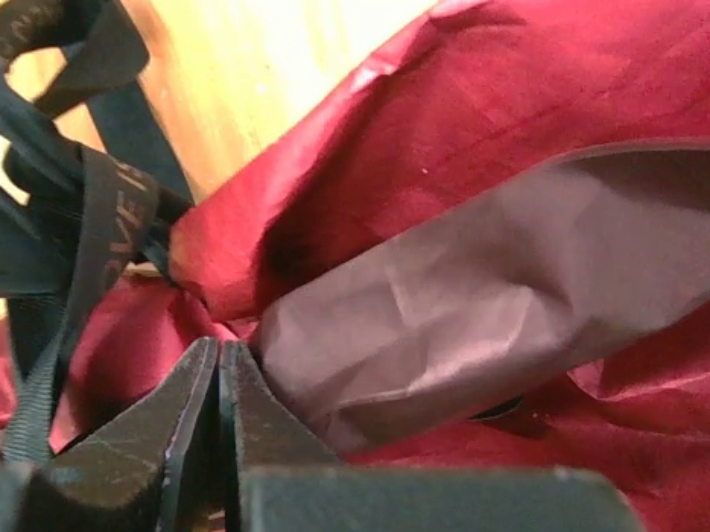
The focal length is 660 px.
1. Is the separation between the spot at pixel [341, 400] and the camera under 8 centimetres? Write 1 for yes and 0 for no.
0
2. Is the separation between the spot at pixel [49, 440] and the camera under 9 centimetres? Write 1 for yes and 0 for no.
0
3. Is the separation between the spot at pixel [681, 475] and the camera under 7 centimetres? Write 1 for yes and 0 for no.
0
